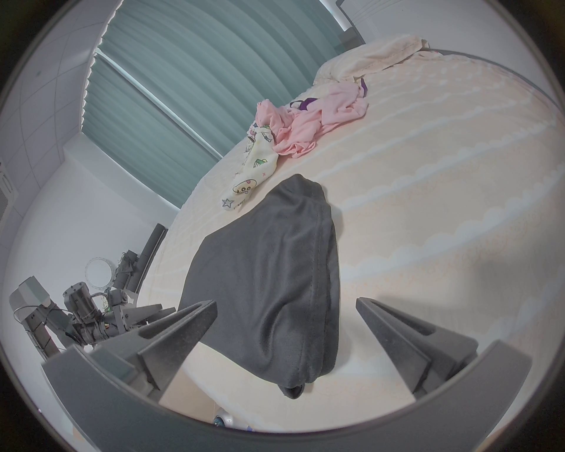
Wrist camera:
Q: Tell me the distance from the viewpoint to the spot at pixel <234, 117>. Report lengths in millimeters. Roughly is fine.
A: 1331 mm.
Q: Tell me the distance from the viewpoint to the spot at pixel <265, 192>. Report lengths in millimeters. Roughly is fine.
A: 317 mm.
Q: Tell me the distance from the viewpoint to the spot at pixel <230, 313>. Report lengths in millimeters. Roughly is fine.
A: 167 mm.
